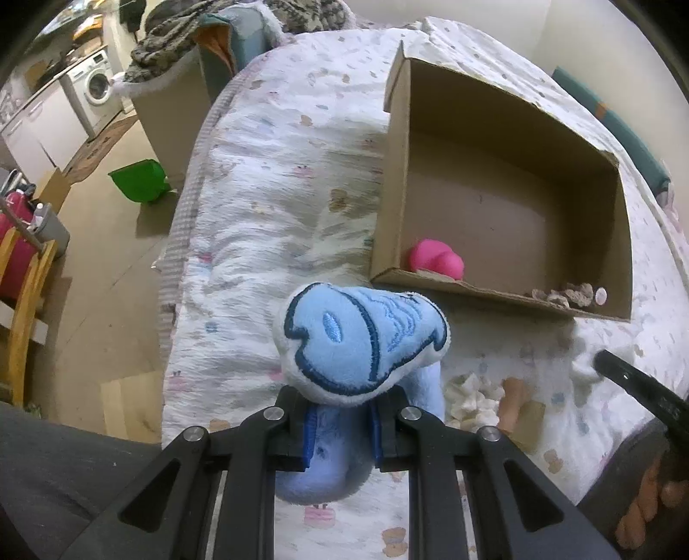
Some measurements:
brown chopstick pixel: Not in this picture
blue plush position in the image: [360, 338]
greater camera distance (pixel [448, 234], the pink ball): Pixel [448, 234]
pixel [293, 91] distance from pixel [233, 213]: 9.6 inches
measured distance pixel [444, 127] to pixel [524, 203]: 5.2 inches
